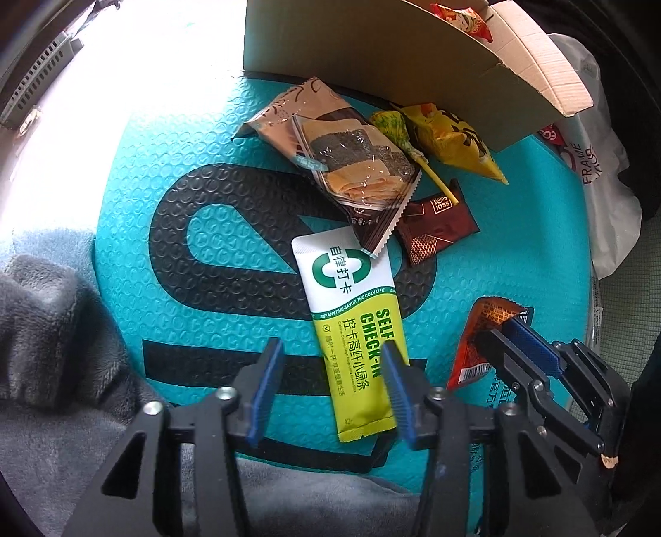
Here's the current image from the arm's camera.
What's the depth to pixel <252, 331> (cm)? 12.6 cm
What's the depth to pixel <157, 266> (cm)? 11.1 cm
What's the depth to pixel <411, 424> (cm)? 6.5 cm
